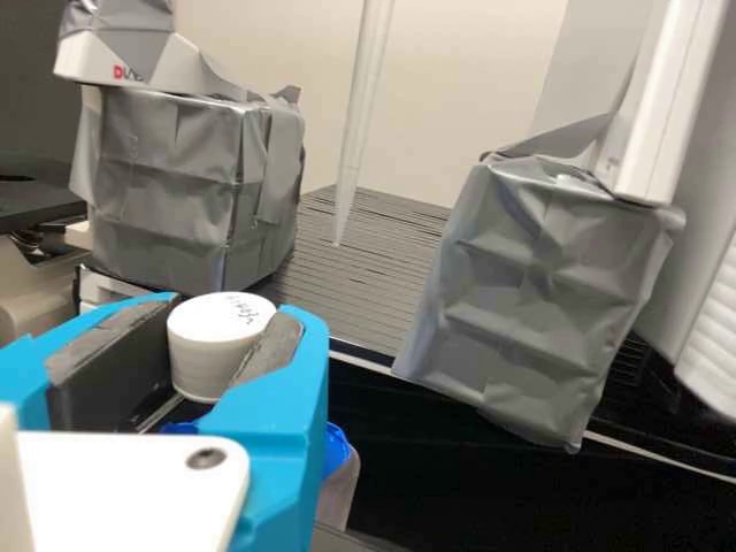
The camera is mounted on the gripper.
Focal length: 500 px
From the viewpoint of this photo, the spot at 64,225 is 0.337 meters away.
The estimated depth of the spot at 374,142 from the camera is 0.778 meters.
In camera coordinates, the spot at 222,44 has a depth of 0.821 meters.
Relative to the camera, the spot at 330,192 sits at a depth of 0.692 meters.
